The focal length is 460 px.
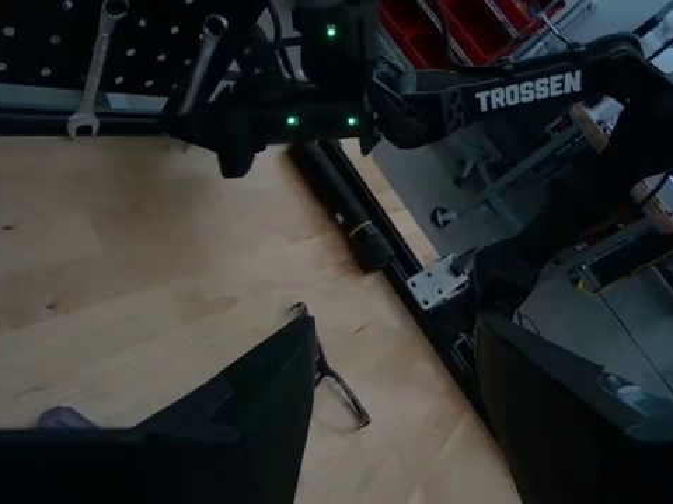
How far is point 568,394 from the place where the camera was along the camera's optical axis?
6.6cm

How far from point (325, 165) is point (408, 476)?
1.363 ft

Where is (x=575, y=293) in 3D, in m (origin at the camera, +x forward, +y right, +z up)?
(3.582, 1.934, -0.334)

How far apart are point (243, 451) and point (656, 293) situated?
5.839 m

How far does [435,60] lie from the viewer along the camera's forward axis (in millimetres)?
3379

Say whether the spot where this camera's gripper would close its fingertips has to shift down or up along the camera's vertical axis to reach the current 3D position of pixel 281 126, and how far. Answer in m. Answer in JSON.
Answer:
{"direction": "up", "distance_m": 0.144}

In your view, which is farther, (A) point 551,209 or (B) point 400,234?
(B) point 400,234

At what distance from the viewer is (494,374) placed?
91 millimetres

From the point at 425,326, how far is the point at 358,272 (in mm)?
127

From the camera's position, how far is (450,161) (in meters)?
3.557

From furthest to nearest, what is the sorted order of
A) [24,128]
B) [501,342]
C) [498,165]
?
[498,165]
[24,128]
[501,342]

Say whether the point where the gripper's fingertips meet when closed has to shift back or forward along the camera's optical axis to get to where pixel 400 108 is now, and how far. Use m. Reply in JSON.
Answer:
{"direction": "forward", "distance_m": 0.311}

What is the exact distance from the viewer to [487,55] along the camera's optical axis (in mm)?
3100

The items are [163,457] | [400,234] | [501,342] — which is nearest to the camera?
[163,457]

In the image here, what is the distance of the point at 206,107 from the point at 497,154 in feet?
10.918

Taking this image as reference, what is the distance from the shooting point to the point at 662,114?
39.3cm

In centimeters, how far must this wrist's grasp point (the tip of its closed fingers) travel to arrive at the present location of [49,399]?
30.0

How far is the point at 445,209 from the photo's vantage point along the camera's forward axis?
2951 millimetres

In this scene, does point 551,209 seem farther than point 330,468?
Yes

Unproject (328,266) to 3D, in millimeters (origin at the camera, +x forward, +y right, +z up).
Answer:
(586, -10, -19)

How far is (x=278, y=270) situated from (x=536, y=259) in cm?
30.6

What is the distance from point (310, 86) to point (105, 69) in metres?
0.186

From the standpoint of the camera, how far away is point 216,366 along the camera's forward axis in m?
0.405

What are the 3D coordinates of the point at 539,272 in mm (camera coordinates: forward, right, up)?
(547, 249, -25)

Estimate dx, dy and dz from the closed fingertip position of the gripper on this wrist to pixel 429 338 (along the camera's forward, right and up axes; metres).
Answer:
(0.534, 0.120, -0.103)

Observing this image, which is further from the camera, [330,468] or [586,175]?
[586,175]

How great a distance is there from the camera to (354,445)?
1.496 ft
